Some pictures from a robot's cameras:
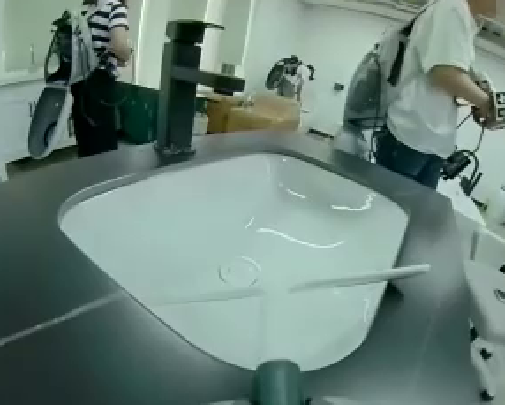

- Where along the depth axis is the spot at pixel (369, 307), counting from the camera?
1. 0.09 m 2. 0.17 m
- 2
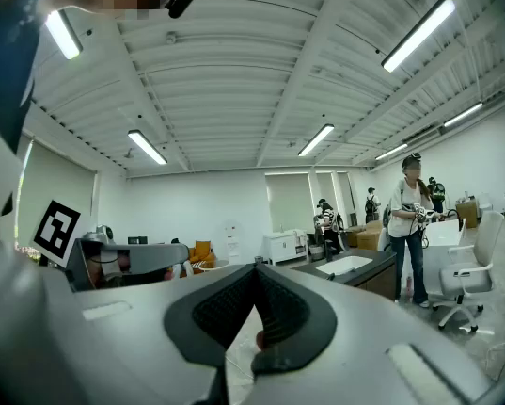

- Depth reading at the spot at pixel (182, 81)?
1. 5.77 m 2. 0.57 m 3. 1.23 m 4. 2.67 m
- 3
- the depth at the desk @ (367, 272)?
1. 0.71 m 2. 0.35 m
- 1
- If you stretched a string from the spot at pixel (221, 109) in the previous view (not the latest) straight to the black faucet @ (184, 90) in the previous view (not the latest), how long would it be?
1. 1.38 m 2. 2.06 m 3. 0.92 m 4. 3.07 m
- 4
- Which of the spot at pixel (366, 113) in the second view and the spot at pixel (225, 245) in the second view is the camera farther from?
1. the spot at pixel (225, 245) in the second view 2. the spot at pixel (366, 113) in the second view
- 1
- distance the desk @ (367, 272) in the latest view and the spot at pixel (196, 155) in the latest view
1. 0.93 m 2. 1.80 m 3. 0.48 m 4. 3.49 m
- 4
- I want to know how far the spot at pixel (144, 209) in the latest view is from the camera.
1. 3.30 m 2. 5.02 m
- 1
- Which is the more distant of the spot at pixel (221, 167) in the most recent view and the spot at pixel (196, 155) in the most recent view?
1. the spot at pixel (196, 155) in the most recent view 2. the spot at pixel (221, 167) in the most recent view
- 2
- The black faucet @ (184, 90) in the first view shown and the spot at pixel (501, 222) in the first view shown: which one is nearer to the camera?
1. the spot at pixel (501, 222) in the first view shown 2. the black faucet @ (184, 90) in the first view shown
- 2
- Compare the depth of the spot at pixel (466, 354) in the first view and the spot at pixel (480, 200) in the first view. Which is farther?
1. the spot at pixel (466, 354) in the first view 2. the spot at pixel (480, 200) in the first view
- 2
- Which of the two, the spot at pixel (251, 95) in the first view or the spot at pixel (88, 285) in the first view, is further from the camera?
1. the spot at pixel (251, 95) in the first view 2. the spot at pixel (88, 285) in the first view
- 1
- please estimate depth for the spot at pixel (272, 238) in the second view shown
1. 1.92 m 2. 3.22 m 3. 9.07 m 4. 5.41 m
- 2
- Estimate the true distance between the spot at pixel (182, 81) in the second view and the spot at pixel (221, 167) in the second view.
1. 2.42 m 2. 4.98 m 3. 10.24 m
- 1
